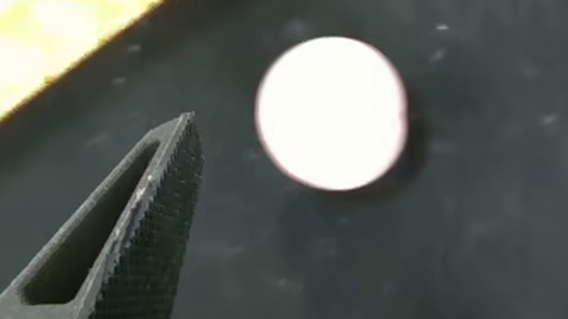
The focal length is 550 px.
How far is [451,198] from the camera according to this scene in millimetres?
260

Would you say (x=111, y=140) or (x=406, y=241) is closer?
(x=406, y=241)

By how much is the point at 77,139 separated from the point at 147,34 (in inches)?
2.50

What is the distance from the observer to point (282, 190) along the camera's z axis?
27.2cm

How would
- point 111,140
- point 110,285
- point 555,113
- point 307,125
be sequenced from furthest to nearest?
point 111,140 > point 555,113 > point 307,125 > point 110,285

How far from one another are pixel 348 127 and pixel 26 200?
0.534 feet

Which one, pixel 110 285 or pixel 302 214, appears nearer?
pixel 110 285

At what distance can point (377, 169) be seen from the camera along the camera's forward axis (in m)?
0.241

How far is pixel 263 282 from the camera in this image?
0.264 m

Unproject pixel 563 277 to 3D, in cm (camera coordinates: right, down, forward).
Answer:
(13.2, 5.6, 24.7)

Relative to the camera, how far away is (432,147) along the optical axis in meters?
0.266

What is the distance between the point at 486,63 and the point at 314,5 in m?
0.095

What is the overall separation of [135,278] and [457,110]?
0.213 m

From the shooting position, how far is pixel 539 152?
0.260m

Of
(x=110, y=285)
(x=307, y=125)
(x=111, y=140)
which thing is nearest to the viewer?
(x=110, y=285)

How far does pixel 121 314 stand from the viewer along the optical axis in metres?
0.087

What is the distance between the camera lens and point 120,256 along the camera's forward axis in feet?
0.284

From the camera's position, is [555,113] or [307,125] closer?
[307,125]

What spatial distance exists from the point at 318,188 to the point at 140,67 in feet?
0.366

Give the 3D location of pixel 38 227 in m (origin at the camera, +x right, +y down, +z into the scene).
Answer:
(-0.116, 0.033, 0.283)

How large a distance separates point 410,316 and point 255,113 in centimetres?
12.4

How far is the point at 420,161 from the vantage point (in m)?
0.265

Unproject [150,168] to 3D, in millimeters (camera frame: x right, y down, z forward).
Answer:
(-24, 1, 105)
